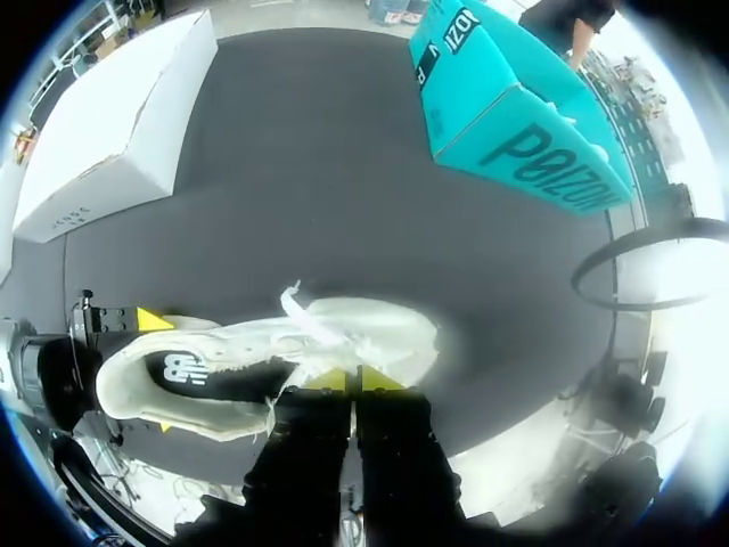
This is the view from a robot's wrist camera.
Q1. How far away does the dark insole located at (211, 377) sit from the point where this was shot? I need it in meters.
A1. 0.171 m

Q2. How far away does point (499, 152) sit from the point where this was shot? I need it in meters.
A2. 0.211 m

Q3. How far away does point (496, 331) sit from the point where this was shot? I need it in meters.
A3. 0.270 m

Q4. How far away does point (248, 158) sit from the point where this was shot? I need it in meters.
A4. 0.220 m

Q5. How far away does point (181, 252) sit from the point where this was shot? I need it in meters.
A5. 0.202 m

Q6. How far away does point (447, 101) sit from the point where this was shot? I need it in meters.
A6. 0.207 m

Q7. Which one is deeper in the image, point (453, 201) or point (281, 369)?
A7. point (453, 201)

